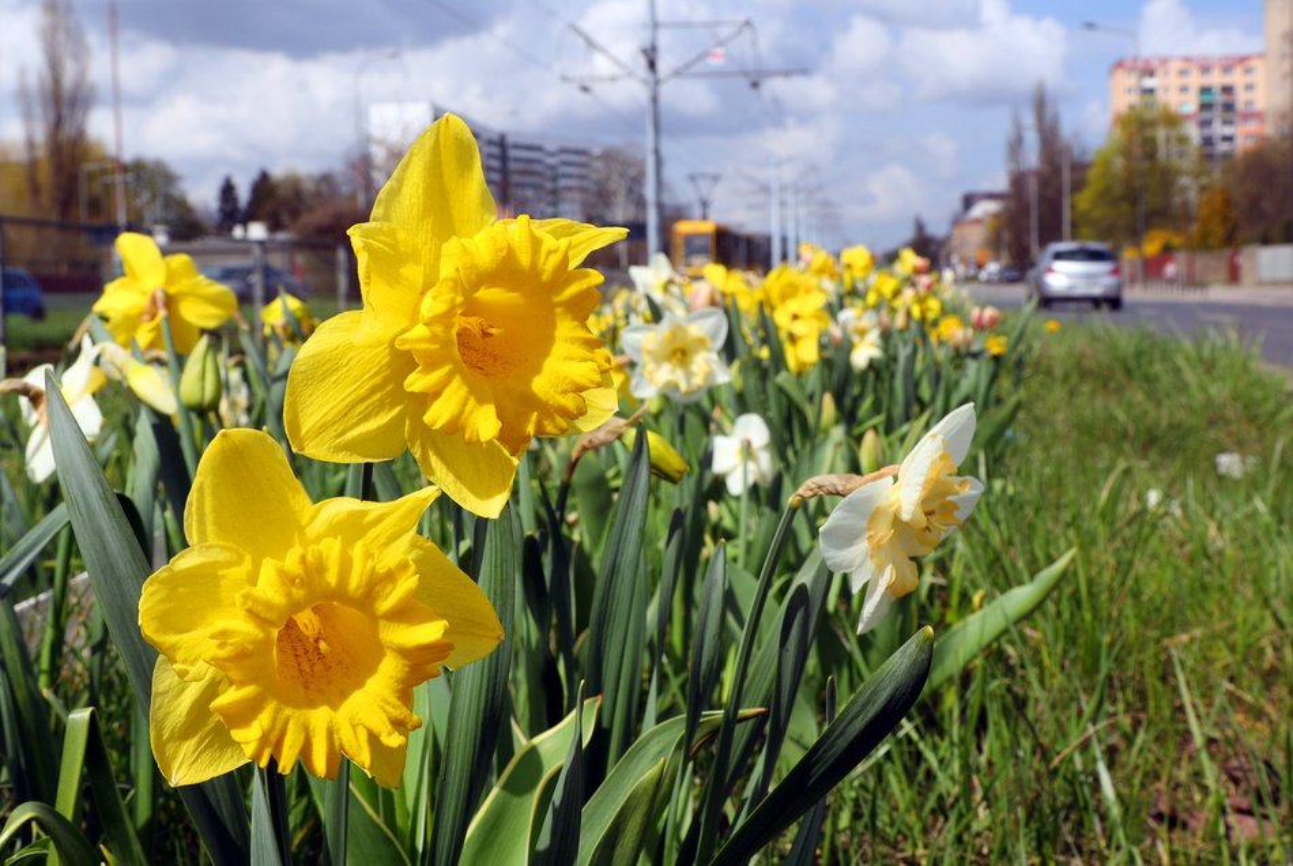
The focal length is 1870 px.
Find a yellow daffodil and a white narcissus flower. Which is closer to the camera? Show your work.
Yellow daffodil: at (455, 332), depth ~ 45.8 cm
White narcissus flower: at (903, 518), depth ~ 50.7 cm
Comparison: 45.8 < 50.7
Answer: yellow daffodil
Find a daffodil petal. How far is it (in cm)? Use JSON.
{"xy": [438, 189], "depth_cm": 48.2}
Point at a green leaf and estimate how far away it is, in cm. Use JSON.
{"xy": [621, 616], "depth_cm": 60.9}
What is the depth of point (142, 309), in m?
0.896
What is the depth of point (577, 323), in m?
0.467
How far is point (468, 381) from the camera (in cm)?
45.8
